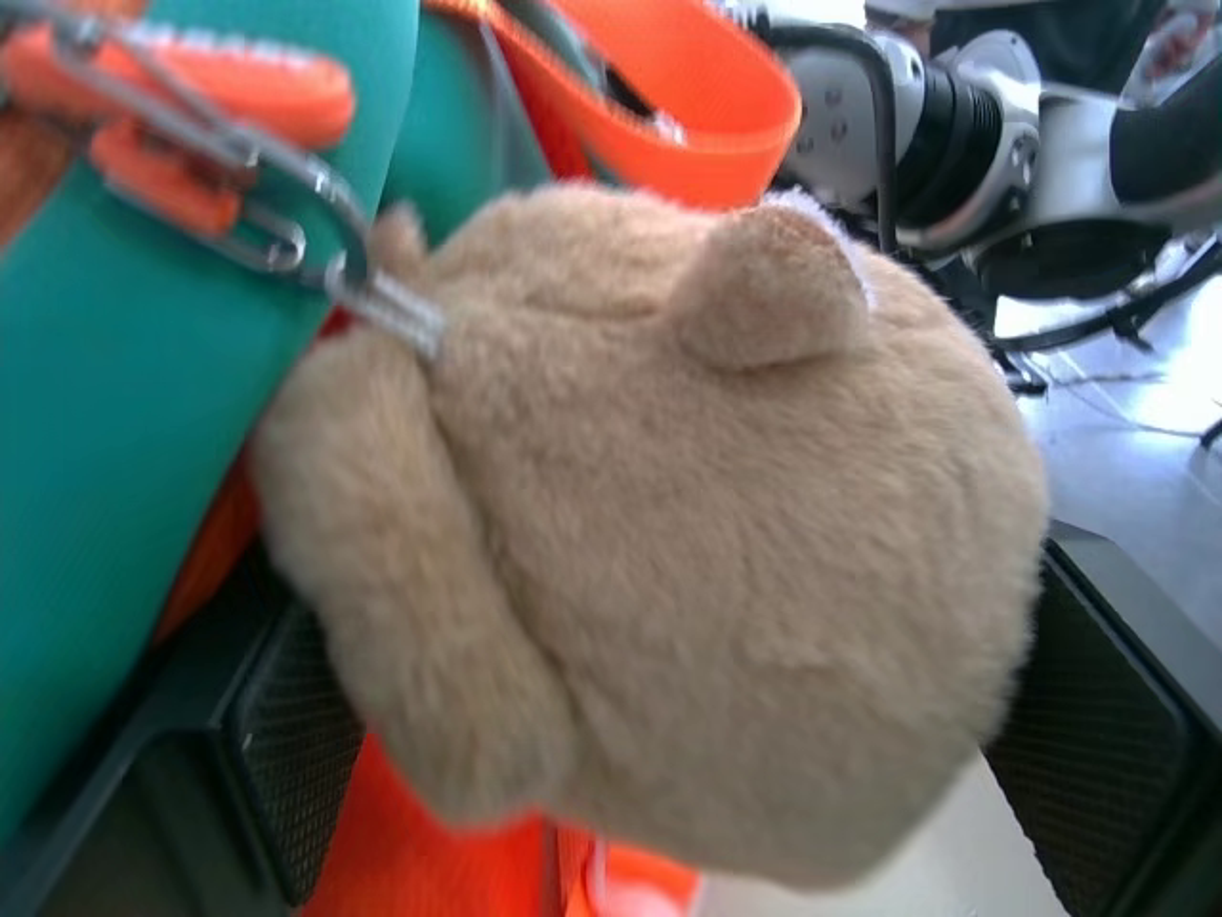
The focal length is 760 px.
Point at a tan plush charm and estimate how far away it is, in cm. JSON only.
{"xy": [663, 564], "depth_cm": 6.4}
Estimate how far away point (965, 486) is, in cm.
6.8
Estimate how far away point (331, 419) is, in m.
0.06
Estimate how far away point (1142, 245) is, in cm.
26.3
